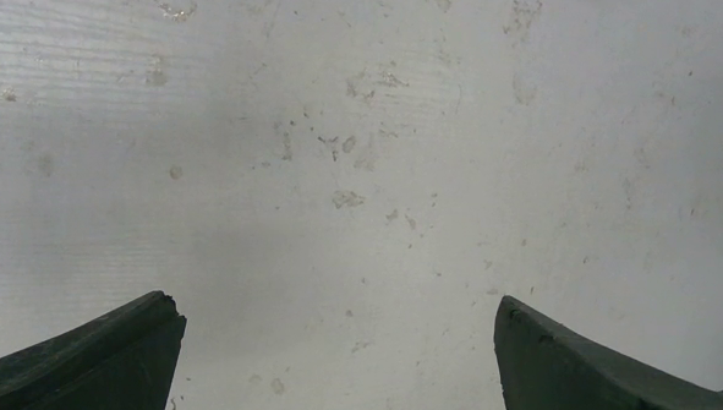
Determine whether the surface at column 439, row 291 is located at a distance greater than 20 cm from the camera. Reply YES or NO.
YES.

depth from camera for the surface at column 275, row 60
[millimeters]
286

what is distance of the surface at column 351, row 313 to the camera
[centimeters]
34

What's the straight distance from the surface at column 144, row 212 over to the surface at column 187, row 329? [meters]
0.07

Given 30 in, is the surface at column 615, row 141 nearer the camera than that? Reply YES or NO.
YES.

